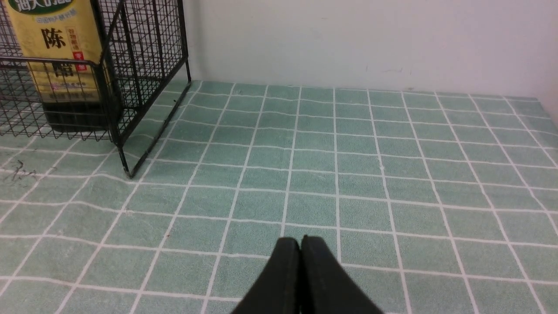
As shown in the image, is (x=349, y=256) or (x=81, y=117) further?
(x=81, y=117)

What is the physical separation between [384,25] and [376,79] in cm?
7.7

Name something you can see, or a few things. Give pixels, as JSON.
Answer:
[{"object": "rack", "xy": [144, 65]}]

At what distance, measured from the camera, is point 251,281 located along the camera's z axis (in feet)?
0.98

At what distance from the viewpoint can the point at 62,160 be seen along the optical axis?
0.42m

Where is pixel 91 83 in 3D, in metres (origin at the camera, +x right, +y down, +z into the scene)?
(-0.176, -0.073, 0.358)

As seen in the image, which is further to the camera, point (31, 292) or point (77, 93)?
point (77, 93)

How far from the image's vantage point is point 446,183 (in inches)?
15.83

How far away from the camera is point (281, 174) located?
1.340 feet

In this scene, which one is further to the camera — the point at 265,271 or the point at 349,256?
the point at 349,256

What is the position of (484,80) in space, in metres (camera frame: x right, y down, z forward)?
(0.279, -0.118, 0.564)

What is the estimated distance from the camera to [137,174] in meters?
0.40

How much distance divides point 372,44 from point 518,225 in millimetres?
302

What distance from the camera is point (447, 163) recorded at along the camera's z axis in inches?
17.01

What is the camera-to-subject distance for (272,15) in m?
0.53

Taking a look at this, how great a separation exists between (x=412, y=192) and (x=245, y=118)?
226 mm

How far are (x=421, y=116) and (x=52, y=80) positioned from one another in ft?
1.37

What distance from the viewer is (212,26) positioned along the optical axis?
540 millimetres
